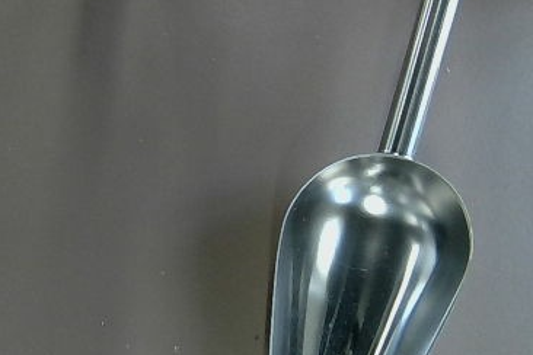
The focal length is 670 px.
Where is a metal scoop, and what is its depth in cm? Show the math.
Pixel: (376, 232)
Edges: (318, 173), (470, 230)
Span in pixels = √((470 - 318)² + (230 - 173)²) = 162 px
True span ≈ 8.2 cm
Depth = focal length × true span / span in pixels = 670 × 8.2 / 162 = 33.9 cm
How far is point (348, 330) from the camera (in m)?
0.360
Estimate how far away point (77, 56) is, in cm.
39.4
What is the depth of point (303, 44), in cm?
39.5
